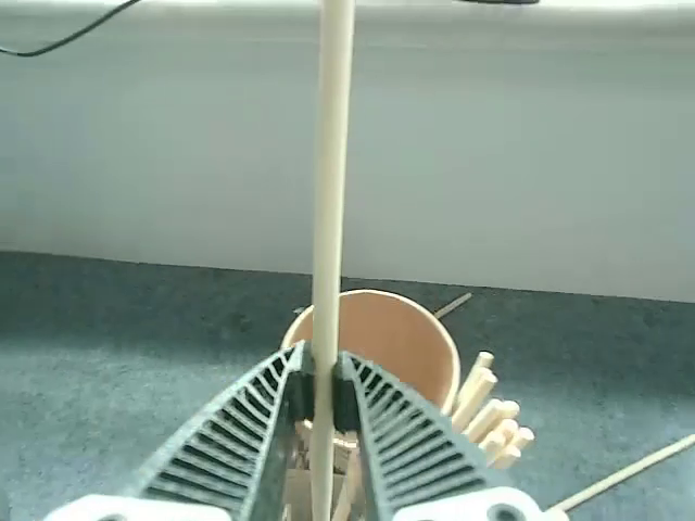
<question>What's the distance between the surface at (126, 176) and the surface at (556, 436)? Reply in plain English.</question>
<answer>Just about 39.2 cm.</answer>
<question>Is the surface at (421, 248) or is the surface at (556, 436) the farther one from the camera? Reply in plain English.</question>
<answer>The farther one is the surface at (421, 248).</answer>
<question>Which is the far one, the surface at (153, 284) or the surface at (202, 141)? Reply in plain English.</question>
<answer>The surface at (153, 284) is further.</answer>
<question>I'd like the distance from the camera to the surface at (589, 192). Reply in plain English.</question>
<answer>36.7 cm from the camera.</answer>
